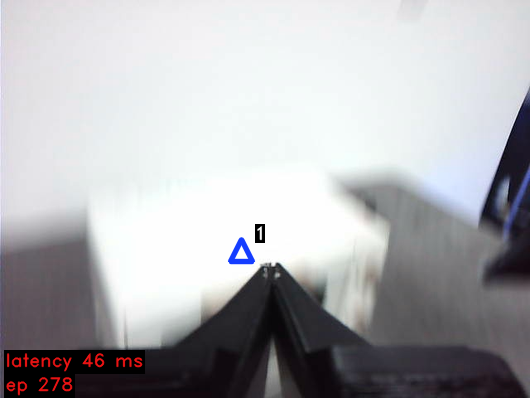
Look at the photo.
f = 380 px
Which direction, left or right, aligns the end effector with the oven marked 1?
left
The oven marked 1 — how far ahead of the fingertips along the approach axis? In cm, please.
27.9 centimeters
